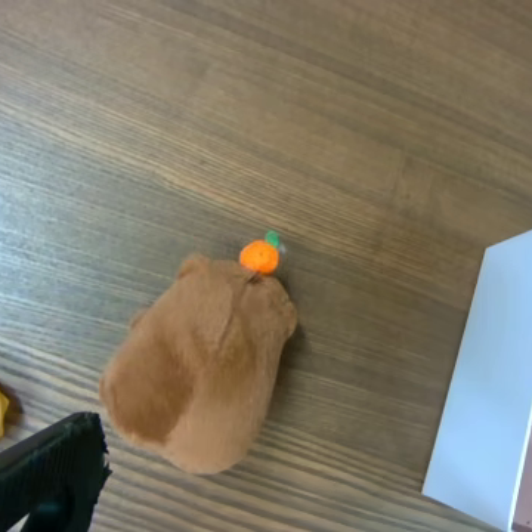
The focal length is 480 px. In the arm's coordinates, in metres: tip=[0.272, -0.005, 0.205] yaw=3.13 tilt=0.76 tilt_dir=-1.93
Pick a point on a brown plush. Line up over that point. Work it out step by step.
Brown plush: at (185, 384)
Spot straight below the gripper: (241, 406)
Offset right in the picture ≈ -0.026 m
Offset up in the picture ≈ 0.010 m
Picture right, in the arm's axes = (cos(yaw), sin(yaw)) = (cos(3.13), sin(3.13)) = (-1.000, 0.012)
Picture up, in the arm's axes = (-sin(yaw), cos(yaw)) = (-0.012, -1.000)
Move = offset right × picture right + offset up × picture up = -0.026 × (-1.000, 0.012) + 0.010 × (-0.012, -1.000) = (0.026, -0.010) m
Target = tip + move = (0.272, -0.005) + (0.026, -0.010) = (0.298, -0.015) m
Length of the move = √(0.026² + (-0.010)²) = 0.028 m
Lined up to begin with (within 0.02 m)? 0.028 ≥ 0.02, so no
